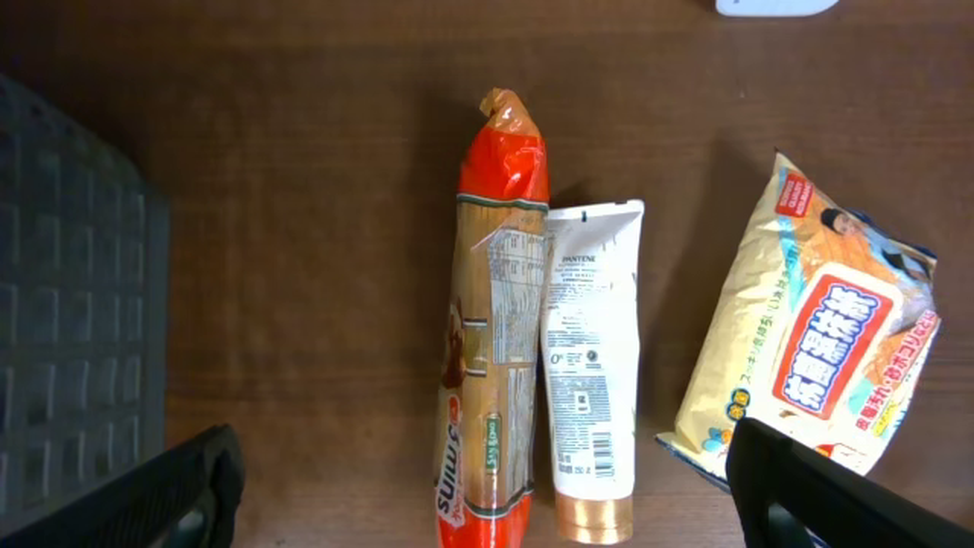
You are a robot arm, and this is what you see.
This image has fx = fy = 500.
Straight-line range from the fingertips to the grey basket at (82, 213): 11.4 inches.
The packet at (827, 320) is located 11.8 inches from the end effector's fingertips.
The side-to-side move that centers the gripper on the tube at (589, 329) is 2.6 inches to the right.
From the viewpoint of this photo, the tube at (589, 329) is 12.5 inches away.
